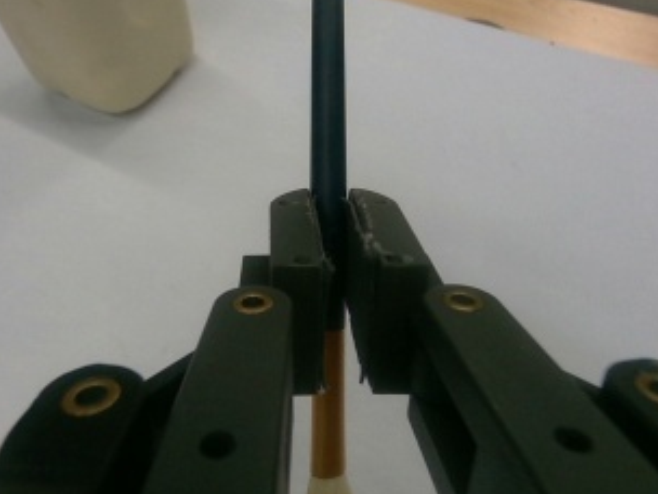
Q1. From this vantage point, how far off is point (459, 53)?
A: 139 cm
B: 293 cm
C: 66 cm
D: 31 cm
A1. D: 31 cm

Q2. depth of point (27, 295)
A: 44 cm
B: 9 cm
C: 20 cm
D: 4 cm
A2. C: 20 cm

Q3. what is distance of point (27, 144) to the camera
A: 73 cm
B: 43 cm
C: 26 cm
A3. C: 26 cm

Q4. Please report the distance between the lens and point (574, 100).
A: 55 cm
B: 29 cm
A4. B: 29 cm

